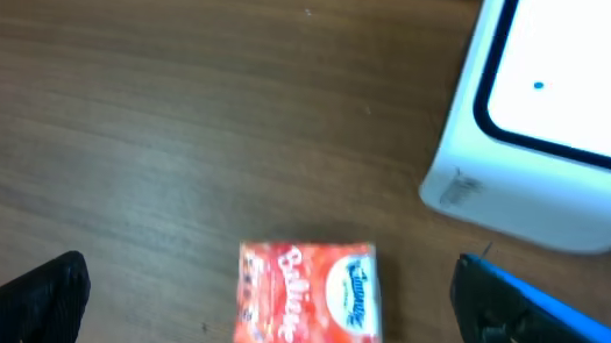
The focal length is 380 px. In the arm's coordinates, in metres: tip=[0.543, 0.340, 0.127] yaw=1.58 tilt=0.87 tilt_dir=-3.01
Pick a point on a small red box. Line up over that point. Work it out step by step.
Small red box: at (308, 295)
Spot straight below the gripper: (301, 289)
Error right in the image ≈ 0.004 m
Error up in the image ≈ -0.003 m
Image right, in the arm's axes = (cos(yaw), sin(yaw)) = (cos(1.58), sin(1.58)) = (-0.009, 1.000)
Image up, in the arm's axes = (-sin(yaw), cos(yaw)) = (-1.000, -0.009)
Move = error right × image right + error up × image up = 0.004 × (-0.009, 1.000) + (-0.003) × (-1.000, -0.009) = (0.003, 0.004) m
New position = tip + move = (0.543, 0.340) + (0.003, 0.004) = (0.546, 0.344) m
Distance to move = √(0.003² + 0.004²) = 0.005 m
Lined up before the move (within 0.02 m)? 0.005 < 0.02, so yes
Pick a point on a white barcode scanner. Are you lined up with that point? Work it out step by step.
White barcode scanner: at (553, 99)
Spot straight below the gripper: (301, 289)
Error right in the image ≈ 0.117 m
Error up in the image ≈ 0.075 m
Image right, in the arm's axes = (cos(yaw), sin(yaw)) = (cos(1.58), sin(1.58)) = (-0.009, 1.000)
Image up, in the arm's axes = (-sin(yaw), cos(yaw)) = (-1.000, -0.009)
Move = error right × image right + error up × image up = 0.117 × (-0.009, 1.000) + 0.075 × (-1.000, -0.009) = (-0.076, 0.116) m
New position = tip + move = (0.543, 0.340) + (-0.076, 0.116) = (0.467, 0.456) m
Distance to move = √((-0.076)² + 0.116²) = 0.139 m
Lined up (within 0.02 m)? 0.139 ≥ 0.02, so no
